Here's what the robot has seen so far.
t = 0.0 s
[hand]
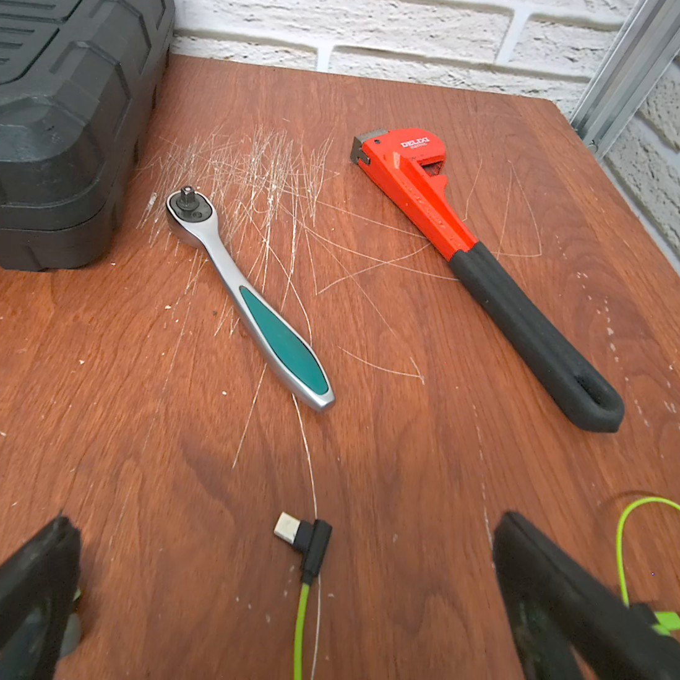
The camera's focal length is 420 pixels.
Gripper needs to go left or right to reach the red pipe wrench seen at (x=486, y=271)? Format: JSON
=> {"estimate": "right"}
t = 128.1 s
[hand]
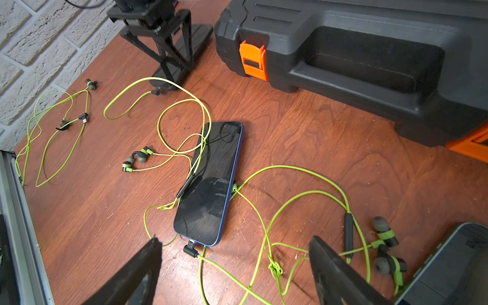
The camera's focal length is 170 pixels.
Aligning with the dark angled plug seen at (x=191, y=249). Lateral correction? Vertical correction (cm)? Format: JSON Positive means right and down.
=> {"right_cm": -5.1, "down_cm": 9.3}
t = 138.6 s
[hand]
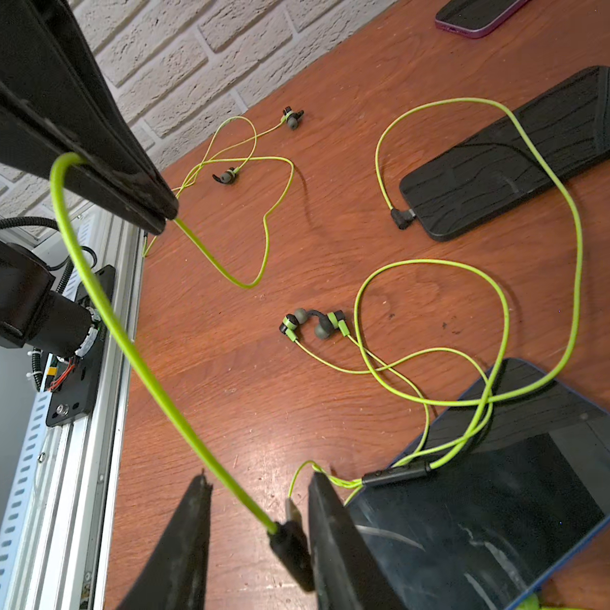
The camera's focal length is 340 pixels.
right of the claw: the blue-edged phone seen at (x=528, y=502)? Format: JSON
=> {"estimate": true}
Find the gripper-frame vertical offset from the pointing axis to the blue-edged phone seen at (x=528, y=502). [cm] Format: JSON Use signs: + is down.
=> {"down_cm": 5.8}
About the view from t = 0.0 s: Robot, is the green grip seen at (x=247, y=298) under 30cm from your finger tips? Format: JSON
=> {"estimate": true}
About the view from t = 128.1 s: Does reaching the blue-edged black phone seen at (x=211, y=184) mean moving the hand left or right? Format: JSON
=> {"estimate": "left"}
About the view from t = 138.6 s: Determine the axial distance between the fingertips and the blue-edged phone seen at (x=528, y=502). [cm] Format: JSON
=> {"estimate_cm": 3.9}
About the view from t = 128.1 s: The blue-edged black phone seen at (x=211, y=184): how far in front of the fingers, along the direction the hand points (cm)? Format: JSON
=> {"estimate_cm": 10.7}
